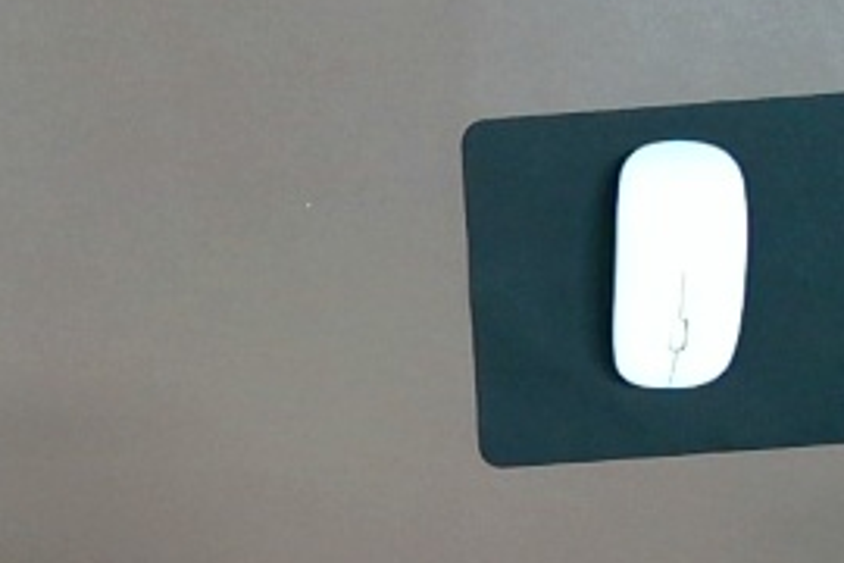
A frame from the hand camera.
In a selfie-style mirrored version of this photo, is the white oval mouse on the left side? yes
Turn this picture through a half turn: is the white oval mouse then on the right or left of it? left
